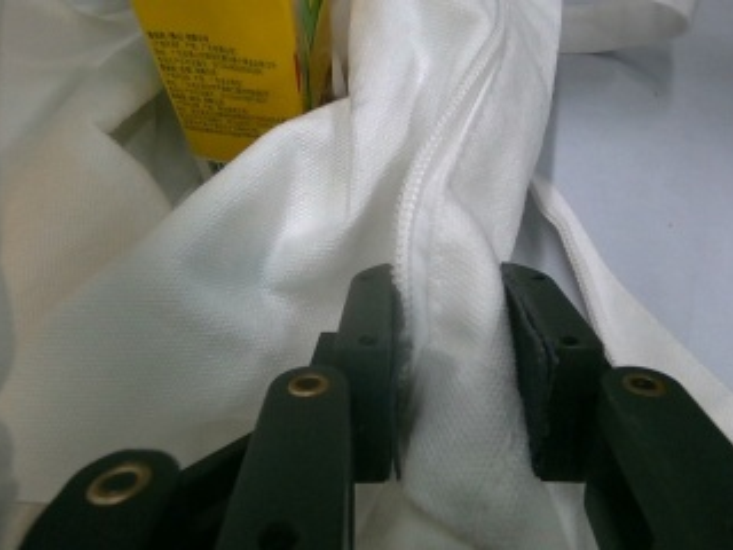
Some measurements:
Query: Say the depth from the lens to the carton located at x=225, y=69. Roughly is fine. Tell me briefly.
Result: Somewhere near 14cm.
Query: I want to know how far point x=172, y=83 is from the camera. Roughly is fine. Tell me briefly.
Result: 15cm.
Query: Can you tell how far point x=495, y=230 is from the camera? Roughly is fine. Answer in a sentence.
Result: I'd estimate 11cm.
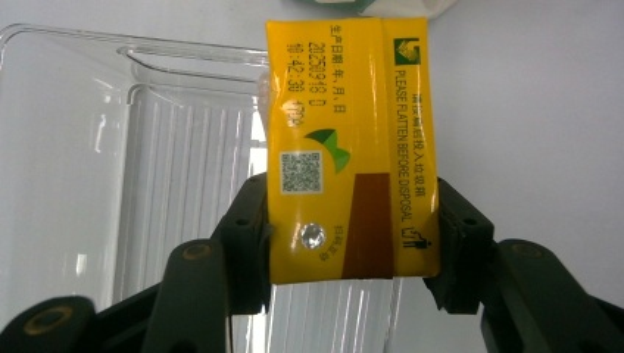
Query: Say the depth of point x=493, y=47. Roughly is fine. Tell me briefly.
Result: Somewhere near 19cm.
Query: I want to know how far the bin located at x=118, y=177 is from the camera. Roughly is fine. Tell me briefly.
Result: 19cm.
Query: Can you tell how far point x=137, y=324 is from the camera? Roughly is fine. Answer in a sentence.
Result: I'd estimate 6cm.
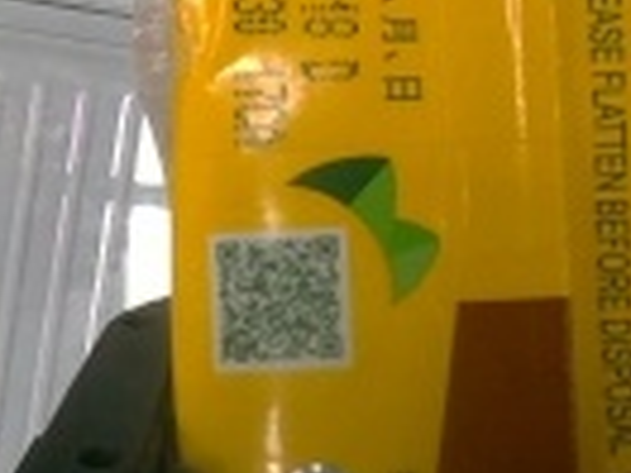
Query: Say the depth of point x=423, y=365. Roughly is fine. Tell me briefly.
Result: Somewhere near 8cm.
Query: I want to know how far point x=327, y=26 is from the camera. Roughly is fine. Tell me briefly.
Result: 8cm.
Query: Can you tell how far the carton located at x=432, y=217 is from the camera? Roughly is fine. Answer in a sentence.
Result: I'd estimate 8cm.
